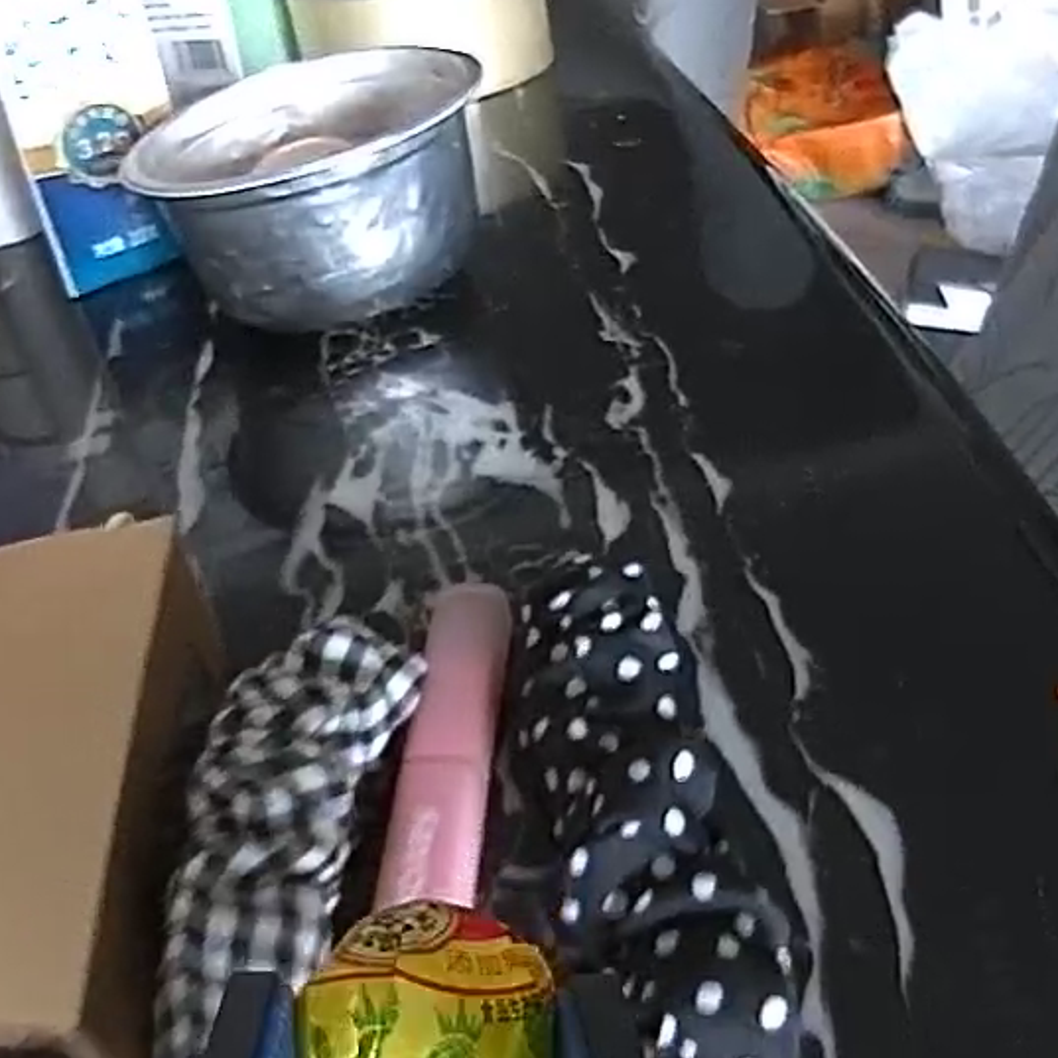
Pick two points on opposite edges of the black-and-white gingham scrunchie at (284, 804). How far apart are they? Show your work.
Actual size ≈ 2.3 cm
Opposite edges: (183, 828), (342, 887)
Apparent size = √((342 - 183)² + (887 - 828)²) = 170 px
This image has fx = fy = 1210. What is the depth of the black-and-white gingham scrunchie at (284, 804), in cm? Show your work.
Depth = focal length × actual size / apparent size = 1210 × 2.3 / 170 = 16.4 cm
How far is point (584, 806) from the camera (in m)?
0.168
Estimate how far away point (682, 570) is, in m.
0.230
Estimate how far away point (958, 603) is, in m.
0.212
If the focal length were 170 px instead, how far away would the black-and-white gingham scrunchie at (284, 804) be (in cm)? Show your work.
Depth = focal length × actual size / apparent size = 170 × 2.3 / 170 = 2.3 cm
